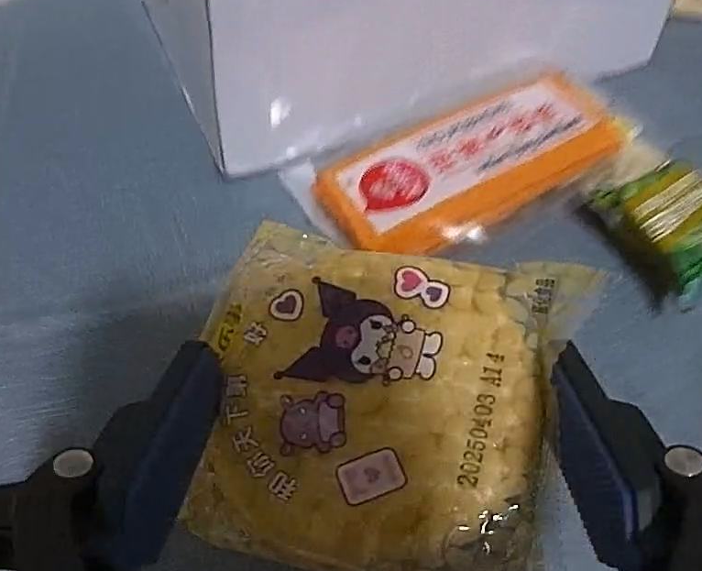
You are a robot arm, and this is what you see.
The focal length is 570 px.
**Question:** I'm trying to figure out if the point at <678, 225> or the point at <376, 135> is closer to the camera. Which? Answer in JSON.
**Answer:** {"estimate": "point at <678, 225>"}

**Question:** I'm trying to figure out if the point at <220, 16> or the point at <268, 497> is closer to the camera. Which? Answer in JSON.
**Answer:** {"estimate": "point at <268, 497>"}

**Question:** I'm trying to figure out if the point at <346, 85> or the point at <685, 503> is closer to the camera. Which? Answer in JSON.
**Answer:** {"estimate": "point at <685, 503>"}

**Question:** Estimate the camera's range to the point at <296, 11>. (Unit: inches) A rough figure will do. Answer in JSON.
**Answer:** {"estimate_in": 7}

